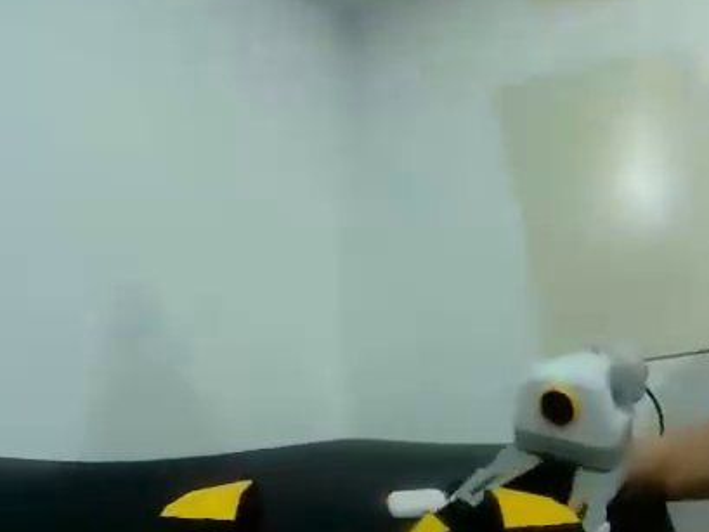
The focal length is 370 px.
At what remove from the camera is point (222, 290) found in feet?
2.345

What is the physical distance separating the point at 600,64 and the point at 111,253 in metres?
1.156

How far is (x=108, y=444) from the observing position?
17.73 inches

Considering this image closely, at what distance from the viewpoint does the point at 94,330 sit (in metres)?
0.487

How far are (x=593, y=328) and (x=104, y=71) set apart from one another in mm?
1111

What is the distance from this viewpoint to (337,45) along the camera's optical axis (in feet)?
4.021

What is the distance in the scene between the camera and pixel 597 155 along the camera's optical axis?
2.168ft

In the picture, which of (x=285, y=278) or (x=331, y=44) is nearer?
(x=285, y=278)

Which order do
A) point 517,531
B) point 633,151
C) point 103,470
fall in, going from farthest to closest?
1. point 633,151
2. point 103,470
3. point 517,531

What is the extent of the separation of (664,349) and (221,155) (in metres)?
1.001

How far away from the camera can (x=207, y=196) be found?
2.381 ft

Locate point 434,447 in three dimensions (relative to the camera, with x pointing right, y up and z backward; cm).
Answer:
(15.8, -35.7, -65.1)

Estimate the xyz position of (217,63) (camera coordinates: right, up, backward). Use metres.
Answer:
(-0.349, 0.530, -0.792)

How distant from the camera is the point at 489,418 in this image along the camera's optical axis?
26.90 inches

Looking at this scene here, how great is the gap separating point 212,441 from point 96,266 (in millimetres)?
391

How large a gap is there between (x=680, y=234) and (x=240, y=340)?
0.932 metres

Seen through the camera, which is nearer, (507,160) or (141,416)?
(141,416)

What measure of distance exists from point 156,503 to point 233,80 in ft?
2.984

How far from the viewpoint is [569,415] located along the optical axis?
0.543 feet

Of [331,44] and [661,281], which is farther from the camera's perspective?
[331,44]

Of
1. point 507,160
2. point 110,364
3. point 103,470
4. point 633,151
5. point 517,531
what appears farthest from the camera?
point 507,160

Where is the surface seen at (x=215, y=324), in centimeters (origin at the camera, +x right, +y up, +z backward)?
(-27.5, -11.0, -68.5)

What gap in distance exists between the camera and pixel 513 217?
76.0cm
